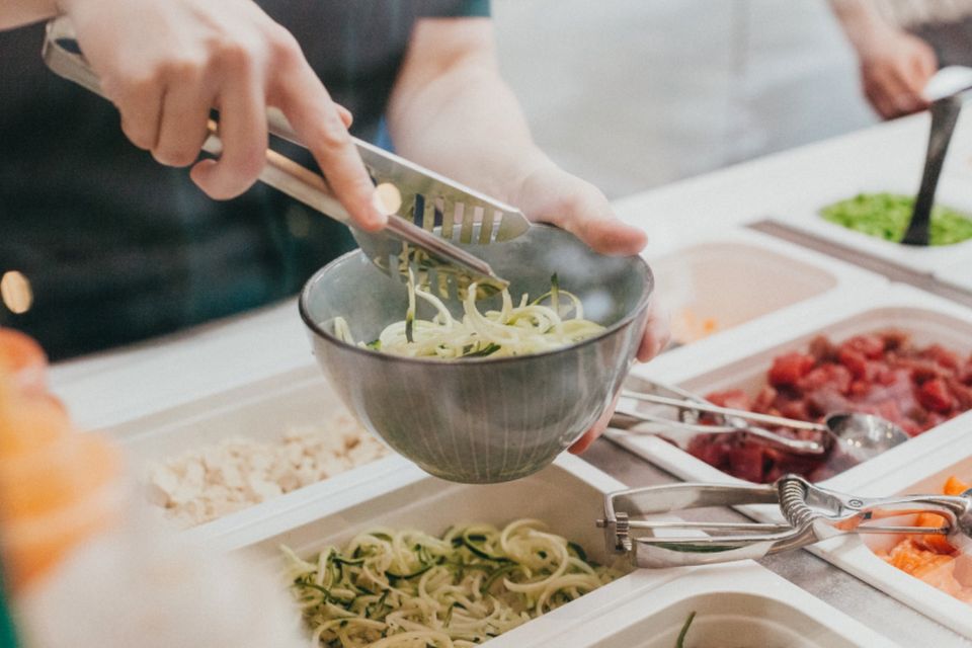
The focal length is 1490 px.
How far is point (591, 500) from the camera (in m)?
0.826
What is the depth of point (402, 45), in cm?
92.8
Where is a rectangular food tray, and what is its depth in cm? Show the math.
Pixel: (250, 424)
Edge pixels: (101, 430), (402, 458)
Apparent size = √((402 - 101)² + (458 - 430)²) = 302 px
Actual size ≈ 18.5 cm
Distance from the camera = focal length · actual size / apparent size = 1490 · 18.5 / 302 = 91.3 cm
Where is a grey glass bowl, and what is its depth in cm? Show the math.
Pixel: (481, 390)
Edge pixels: (329, 378), (639, 341)
Apparent size = √((639 - 329)² + (378 - 341)²) = 312 px
Actual size ≈ 13.5 cm
Distance from the camera = focal length · actual size / apparent size = 1490 · 13.5 / 312 = 64.5 cm
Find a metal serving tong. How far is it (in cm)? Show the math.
Pixel: (391, 182)
Edge pixels: (47, 49), (504, 284)
Apparent size = √((504 - 47)² + (284 - 49)²) = 514 px
Actual size ≈ 22.8 cm
Distance from the camera = focal length · actual size / apparent size = 1490 · 22.8 / 514 = 66.1 cm
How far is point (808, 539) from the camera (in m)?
0.750
